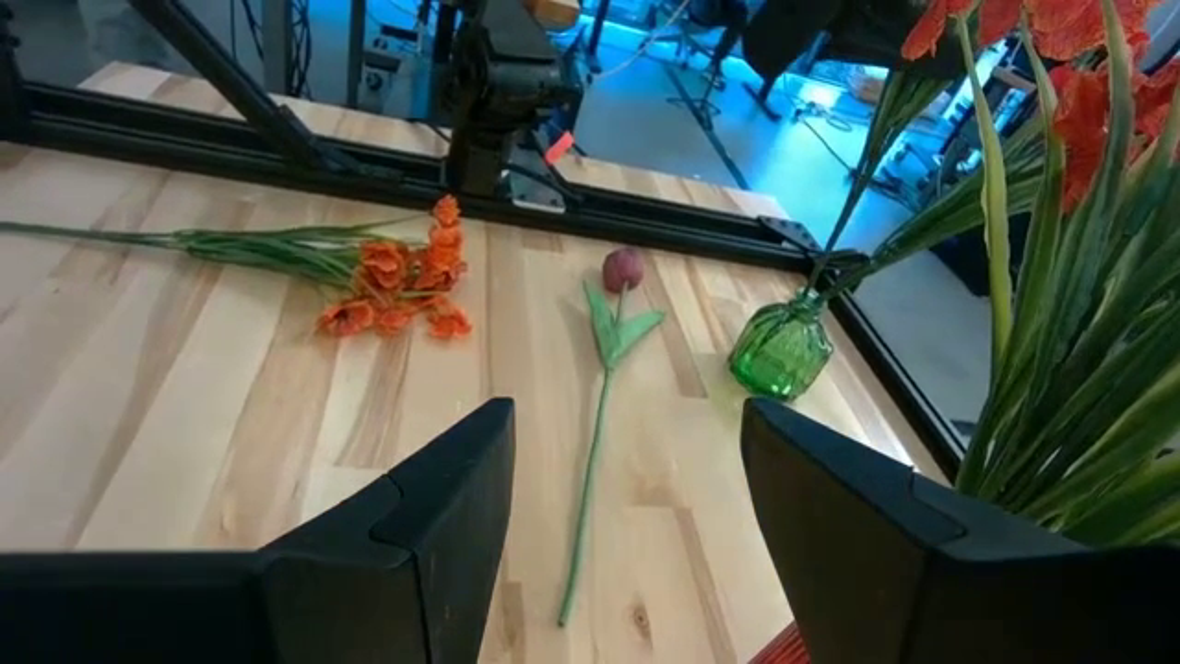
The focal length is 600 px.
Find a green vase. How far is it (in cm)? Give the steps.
Location: (784, 351)
Endpoints: (747, 386), (817, 316)
Apparent span = sqrt((817 - 747)^2 + (386 - 316)^2) = 99 px
Real span: about 7.6 cm
Distance from the camera = focal length * real span / apparent span = 600 * 7.6 / 99 = 46.1 cm
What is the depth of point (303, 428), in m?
0.335
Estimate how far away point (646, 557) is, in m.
0.333
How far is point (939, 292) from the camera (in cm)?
284.9
